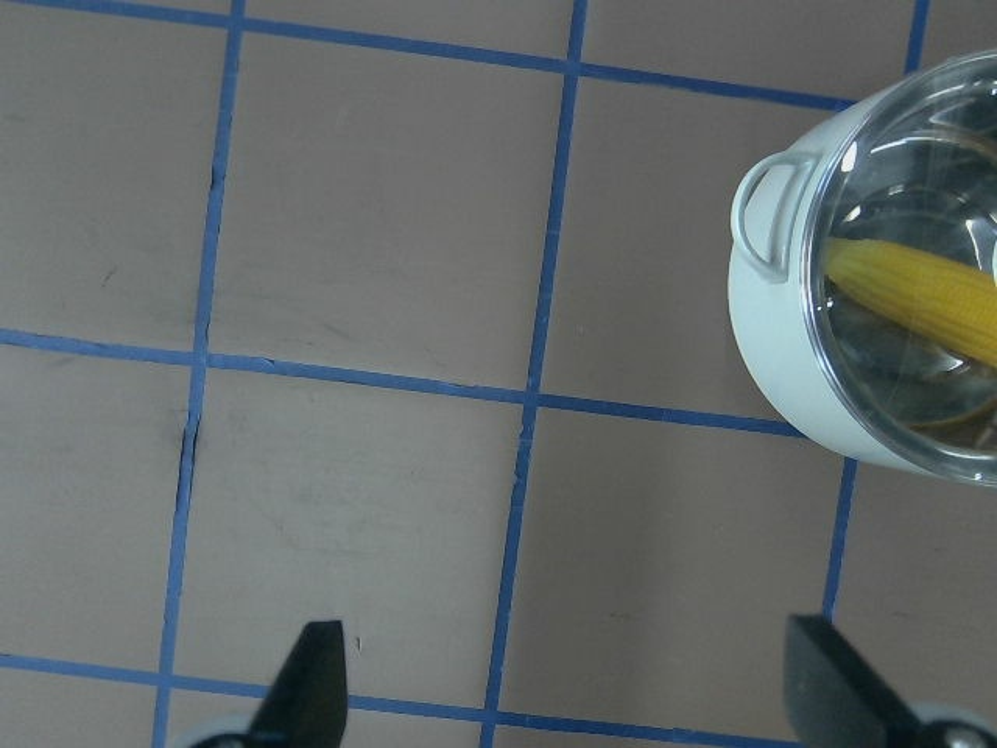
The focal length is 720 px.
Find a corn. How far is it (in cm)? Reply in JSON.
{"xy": [940, 296], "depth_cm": 43.5}
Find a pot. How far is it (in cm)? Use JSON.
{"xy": [888, 381], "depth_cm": 47.7}
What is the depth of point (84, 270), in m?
0.512
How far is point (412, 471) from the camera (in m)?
0.524
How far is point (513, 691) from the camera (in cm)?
53.4
